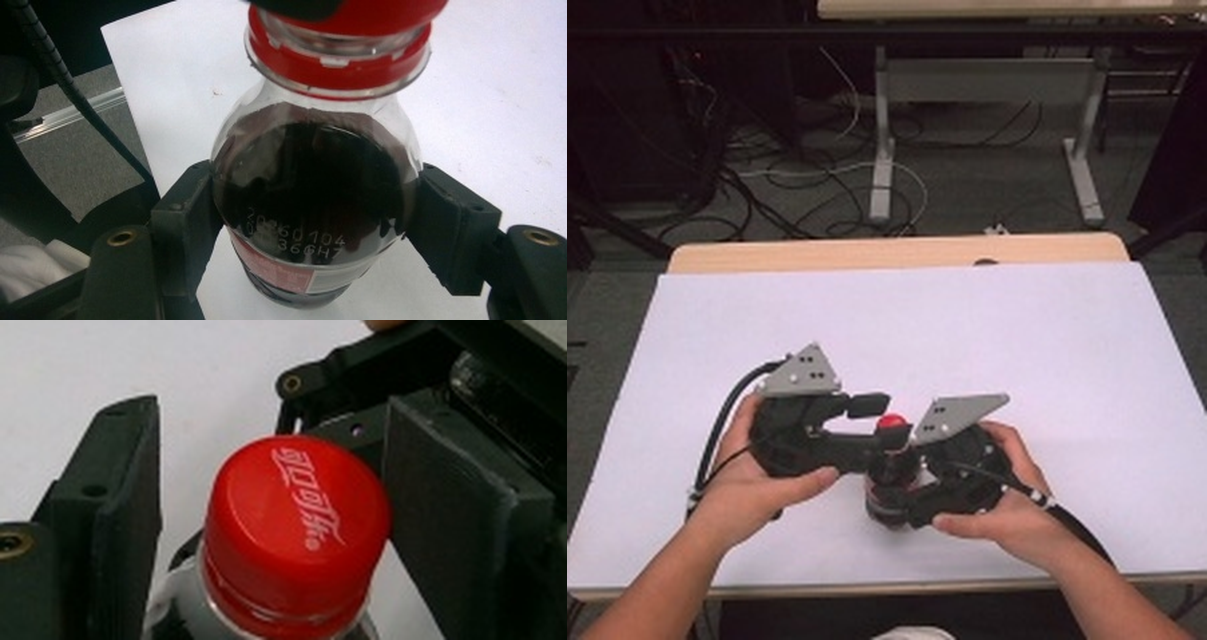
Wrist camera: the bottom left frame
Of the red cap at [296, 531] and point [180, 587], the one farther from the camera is point [180, 587].
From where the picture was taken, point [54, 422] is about 13.6 inches away.
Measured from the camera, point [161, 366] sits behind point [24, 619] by 13.1 inches.
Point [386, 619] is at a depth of 12.7 inches.
